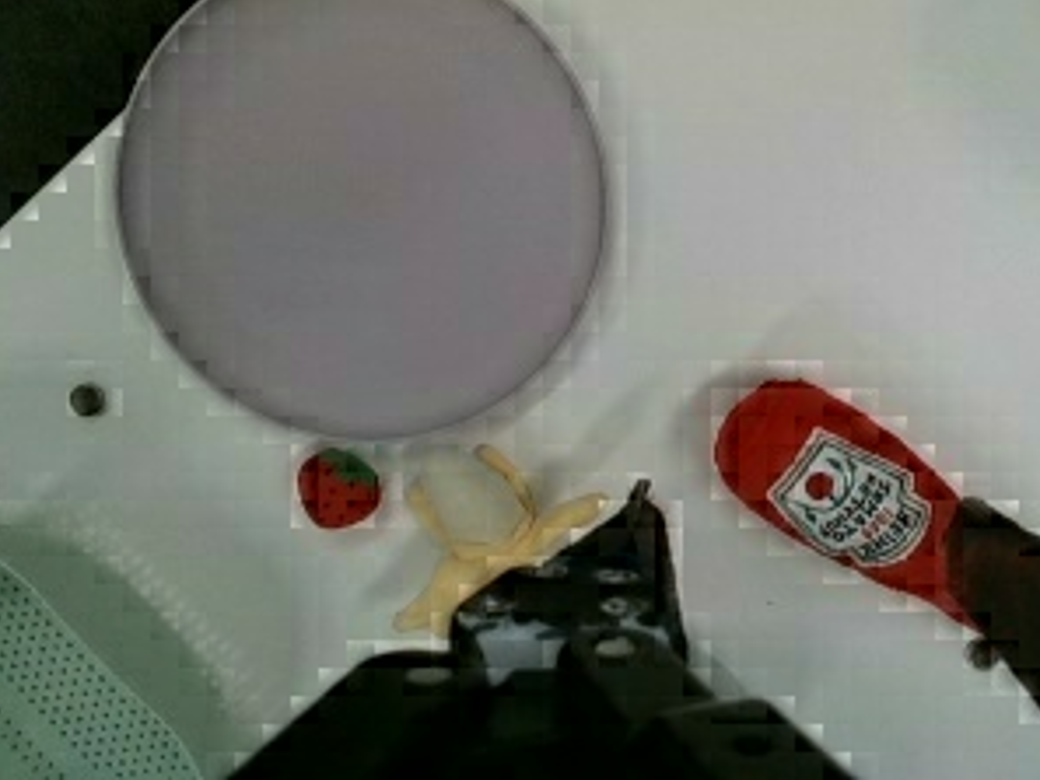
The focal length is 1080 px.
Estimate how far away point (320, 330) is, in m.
0.523
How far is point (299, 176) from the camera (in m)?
0.517
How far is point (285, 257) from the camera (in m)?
0.521
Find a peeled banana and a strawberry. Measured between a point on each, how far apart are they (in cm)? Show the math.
Peeled banana: pixel (488, 526), depth ≈ 54.9 cm
Strawberry: pixel (337, 484), depth ≈ 55.2 cm
Offset across the image ≈ 8.0 cm
Depth offset = 55.2 - 54.9 = 0.3 cm
Total distance = √(offset across the image² + depth offset²) = √(8.0² + 0.3²) = 8.0 cm
